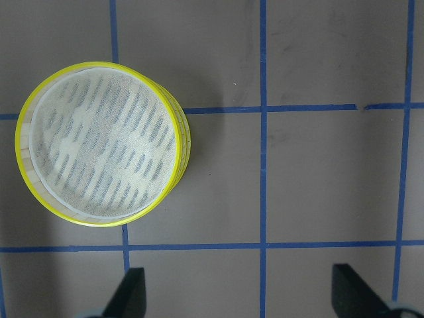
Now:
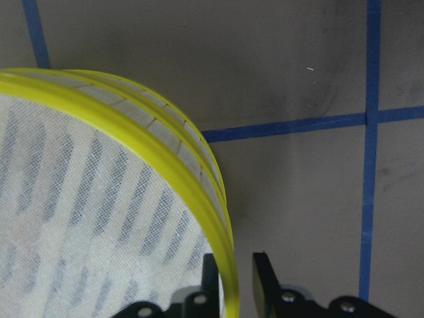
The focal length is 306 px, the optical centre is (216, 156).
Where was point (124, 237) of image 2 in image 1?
[143, 133]
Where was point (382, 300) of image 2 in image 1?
[274, 212]
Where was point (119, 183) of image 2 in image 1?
[144, 110]
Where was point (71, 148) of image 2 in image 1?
[129, 95]
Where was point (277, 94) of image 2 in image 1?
[219, 94]
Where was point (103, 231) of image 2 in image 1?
[135, 129]
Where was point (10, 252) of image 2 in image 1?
[100, 135]
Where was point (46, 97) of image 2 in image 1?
[131, 72]
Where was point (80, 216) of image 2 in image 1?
[127, 122]
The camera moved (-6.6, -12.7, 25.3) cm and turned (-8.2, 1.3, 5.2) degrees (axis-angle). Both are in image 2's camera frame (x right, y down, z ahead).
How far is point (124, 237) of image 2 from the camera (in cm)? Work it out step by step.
Match in image 1: (143, 133)
Lens distortion: small
Corrected for the turn = (143, 133) rotated by (8.2, -1.3, -5.2) degrees = (130, 95)
Parallax in y = 95 − 237 = -142 px
Pixels from centre = 95 − 156 = -61 px
Depth = (focal length × move down − pixels from centre × move ahead) ÷ parallax = (306 × (-12.7) − (-61) × 25.3) ÷ (-142) = (-3886.2 − (-1543.3)) ÷ (-142) = -2342.9 ÷ (-142) = 16.5 cm
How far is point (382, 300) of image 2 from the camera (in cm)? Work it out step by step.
Match in image 1: (274, 212)
Lens distortion: small
Corrected for the turn = (274, 212) rotated by (8.2, -1.3, -5.2) degrees = (269, 162)
Parallax in y = 162 − 300 = -138 px
Pixels from centre = 162 − 156 = 6 px
Depth = (focal length × move down − pixels from centre × move ahead) ÷ parallax = (306 × (-12.7) − 6 × 25.3) ÷ (-138) = (-3886.2 − 151.8) ÷ (-138) = -4038 ÷ (-138) = 29.3 cm
